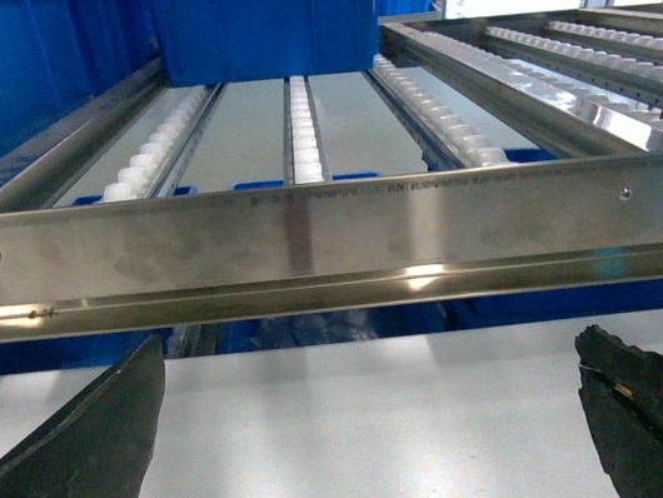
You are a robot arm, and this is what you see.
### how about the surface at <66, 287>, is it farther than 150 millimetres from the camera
yes

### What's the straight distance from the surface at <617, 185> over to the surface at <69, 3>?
approx. 660 millimetres

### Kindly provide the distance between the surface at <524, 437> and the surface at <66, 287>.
approx. 325 millimetres

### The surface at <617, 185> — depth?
approx. 316 millimetres

